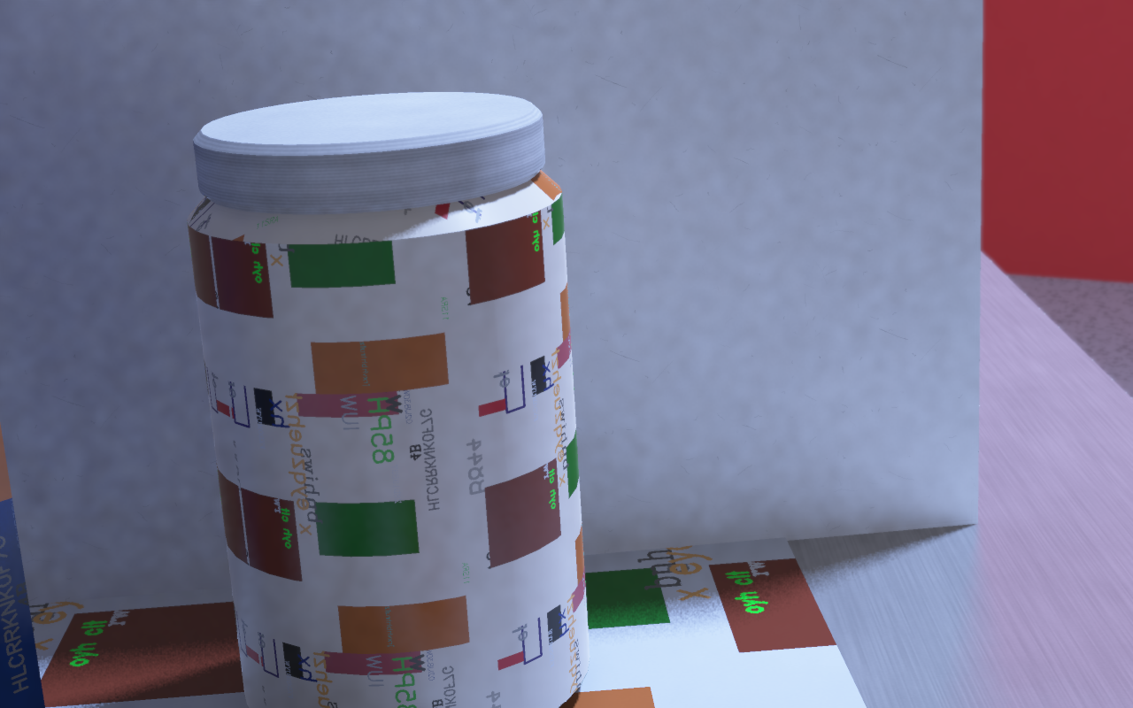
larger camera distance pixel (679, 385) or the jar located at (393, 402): Pixel (679, 385).
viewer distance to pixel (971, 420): 50.8 cm.
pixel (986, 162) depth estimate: 335.1 cm.
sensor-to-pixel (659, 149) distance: 47.8 cm.
